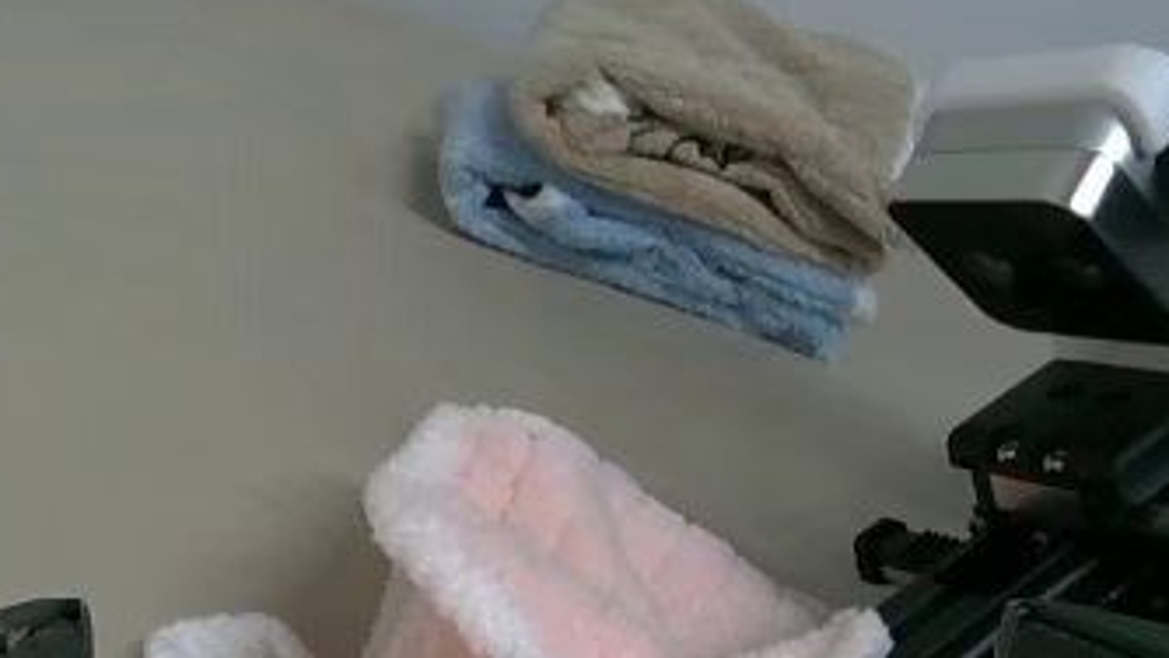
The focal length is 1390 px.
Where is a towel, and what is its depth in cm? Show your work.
Pixel: (509, 197)
Edge pixels: (444, 140), (836, 349)
Apparent size = √((836 − 444)² + (349 − 140)²) = 444 px
True size ≈ 14.8 cm
Depth = focal length × true size / apparent size = 1390 × 14.8 / 444 = 46.3 cm
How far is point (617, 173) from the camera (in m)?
0.438
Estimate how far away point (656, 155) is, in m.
0.442
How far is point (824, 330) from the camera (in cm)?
46.3
